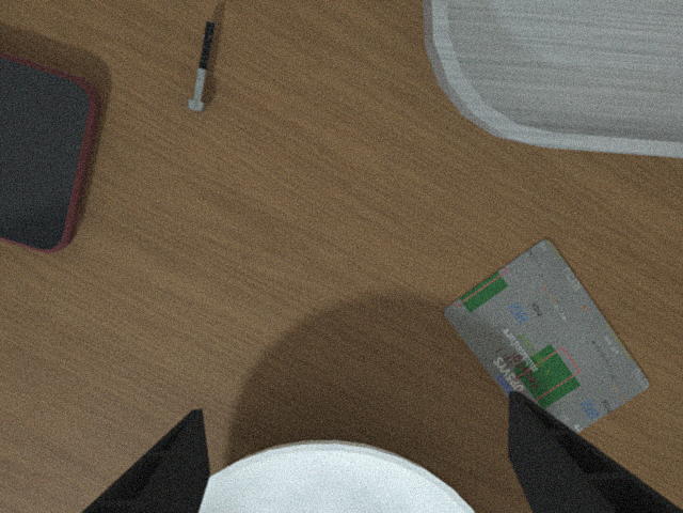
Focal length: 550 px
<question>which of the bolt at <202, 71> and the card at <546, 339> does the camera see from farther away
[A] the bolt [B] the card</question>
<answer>[B]</answer>
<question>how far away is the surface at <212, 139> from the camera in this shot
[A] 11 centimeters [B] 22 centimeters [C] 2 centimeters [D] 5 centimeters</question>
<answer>[B]</answer>
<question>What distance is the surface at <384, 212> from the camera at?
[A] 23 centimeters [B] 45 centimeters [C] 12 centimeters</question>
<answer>[A]</answer>
